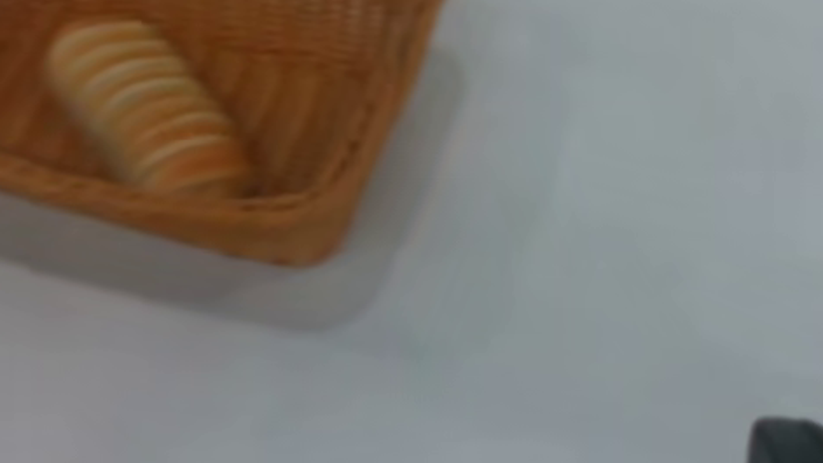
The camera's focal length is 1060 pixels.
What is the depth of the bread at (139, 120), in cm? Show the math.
True size ≈ 5.9 cm
Edges: (100, 149), (196, 80)
Size in pixels = √((196 - 100)² + (149 - 80)²) = 118 px
Distance from the camera = focal length × true size / size in pixels = 1060 × 5.9 / 118 = 53.0 cm
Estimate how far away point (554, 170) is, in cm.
57.7
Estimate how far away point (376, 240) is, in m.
0.549
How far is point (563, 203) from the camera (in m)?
0.564
